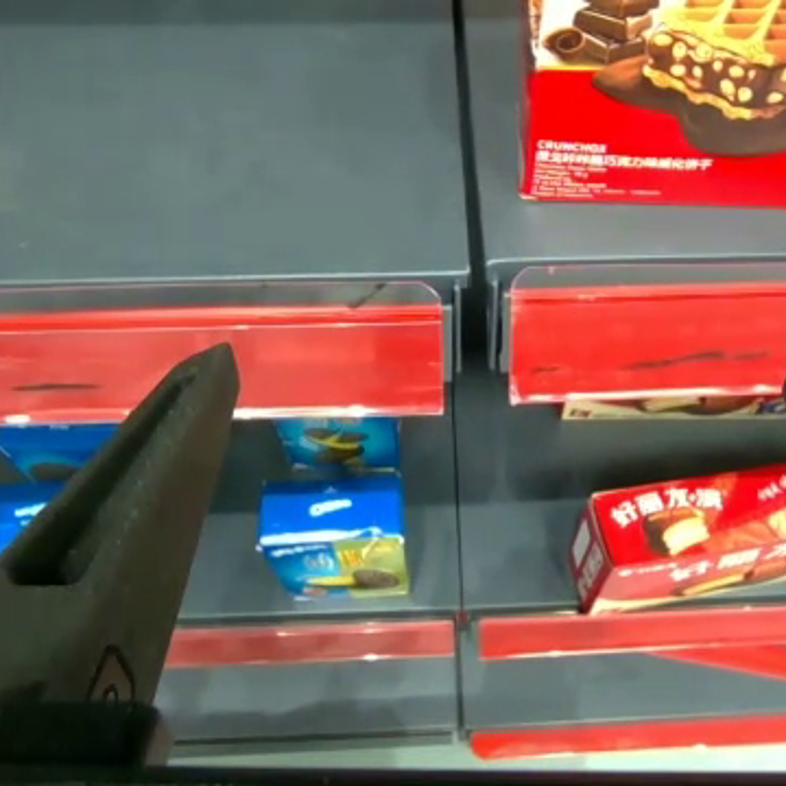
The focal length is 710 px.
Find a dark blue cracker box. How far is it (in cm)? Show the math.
Location: (330, 542)
Opposite edges: (258, 544), (402, 534)
Size in pixels = √((402 − 258)² + (544 − 534)²) = 144 px
Physical size ≈ 9.6 cm
Distance = focal length × physical size ÷ size in pixels = 710 × 9.6 ÷ 144 = 47.3 cm
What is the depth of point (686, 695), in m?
0.891
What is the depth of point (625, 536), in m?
0.498
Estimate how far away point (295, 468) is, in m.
0.617
